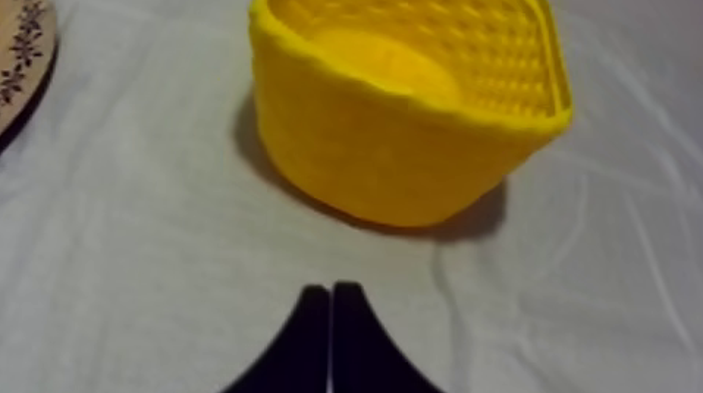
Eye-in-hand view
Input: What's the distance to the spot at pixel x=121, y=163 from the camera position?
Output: ~31.0 cm
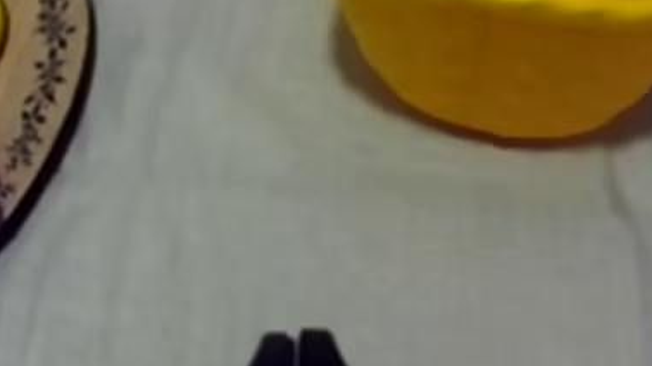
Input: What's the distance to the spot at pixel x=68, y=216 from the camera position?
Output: ~29.9 cm
